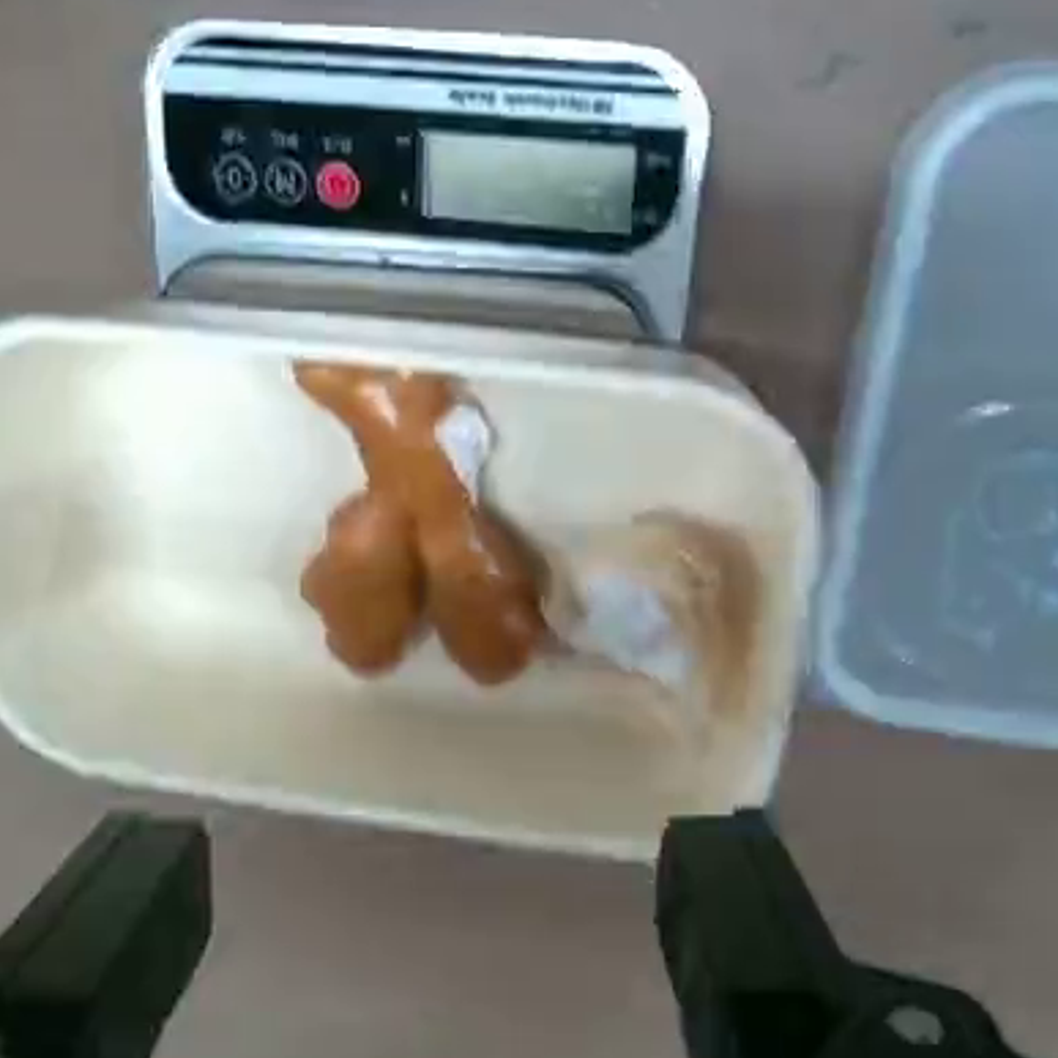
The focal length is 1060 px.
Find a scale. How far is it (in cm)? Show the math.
Position in the image: (345, 170)
Opposite edges: (148, 148), (698, 197)
Span in pixels = sqrt((698 - 148)**2 + (197 - 148)**2) = 552 px
True span ~ 14.7 cm
Distance from the camera = focal length * true span / span in pixels = 1060 * 14.7 / 552 = 28.2 cm
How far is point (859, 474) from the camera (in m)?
0.305
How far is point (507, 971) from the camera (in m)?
0.399
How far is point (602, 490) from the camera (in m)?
0.274
